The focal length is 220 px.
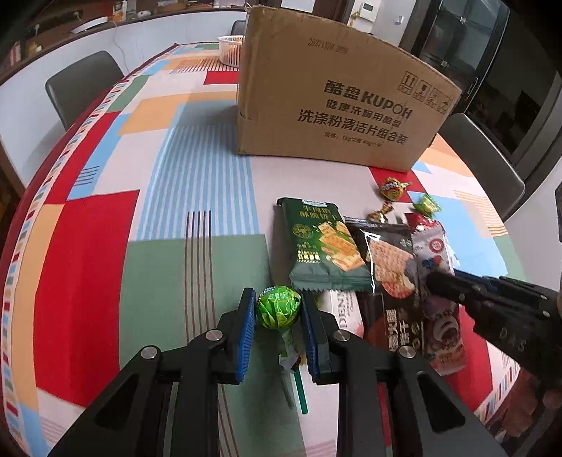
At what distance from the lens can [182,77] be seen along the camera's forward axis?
352 mm

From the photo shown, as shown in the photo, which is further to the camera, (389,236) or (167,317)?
(389,236)

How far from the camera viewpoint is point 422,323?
0.411ft

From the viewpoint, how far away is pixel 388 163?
247 mm

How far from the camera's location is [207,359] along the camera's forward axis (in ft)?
0.206

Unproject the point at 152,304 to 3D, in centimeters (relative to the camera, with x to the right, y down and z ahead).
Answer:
(-8.5, 4.9, 12.0)

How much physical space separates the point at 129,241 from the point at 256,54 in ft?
0.570

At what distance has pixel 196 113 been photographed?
0.260 metres

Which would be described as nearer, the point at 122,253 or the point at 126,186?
the point at 122,253

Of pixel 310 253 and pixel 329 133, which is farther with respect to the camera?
pixel 329 133

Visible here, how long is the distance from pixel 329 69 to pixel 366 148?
0.107 metres

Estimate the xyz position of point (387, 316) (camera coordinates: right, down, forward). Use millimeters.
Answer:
(72, 58, 126)

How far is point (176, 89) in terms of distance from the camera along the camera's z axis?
30.7 centimetres

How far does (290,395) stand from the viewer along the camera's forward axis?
10.5 centimetres

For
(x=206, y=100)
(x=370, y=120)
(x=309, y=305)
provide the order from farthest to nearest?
(x=206, y=100) → (x=370, y=120) → (x=309, y=305)

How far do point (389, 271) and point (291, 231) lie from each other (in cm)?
7.6

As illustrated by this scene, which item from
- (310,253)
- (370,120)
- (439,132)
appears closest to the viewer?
(310,253)

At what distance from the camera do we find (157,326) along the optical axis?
0.370 ft

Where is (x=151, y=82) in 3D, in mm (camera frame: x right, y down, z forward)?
(-271, -316, 326)

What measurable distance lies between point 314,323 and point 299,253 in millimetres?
44

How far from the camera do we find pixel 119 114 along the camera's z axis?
0.244 metres

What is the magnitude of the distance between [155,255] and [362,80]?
223 mm
